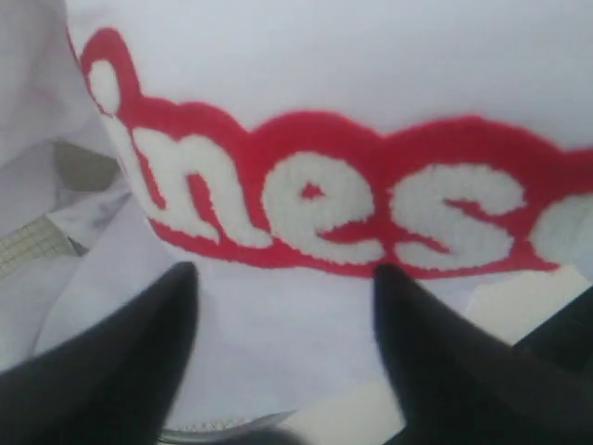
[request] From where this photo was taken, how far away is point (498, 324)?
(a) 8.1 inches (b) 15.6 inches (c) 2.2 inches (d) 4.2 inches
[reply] (b) 15.6 inches
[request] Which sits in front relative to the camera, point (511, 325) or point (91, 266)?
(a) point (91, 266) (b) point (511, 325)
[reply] (a) point (91, 266)
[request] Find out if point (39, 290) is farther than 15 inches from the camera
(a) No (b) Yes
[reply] (a) No
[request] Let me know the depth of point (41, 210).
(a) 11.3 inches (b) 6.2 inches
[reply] (a) 11.3 inches
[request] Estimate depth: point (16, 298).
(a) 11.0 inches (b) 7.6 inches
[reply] (a) 11.0 inches
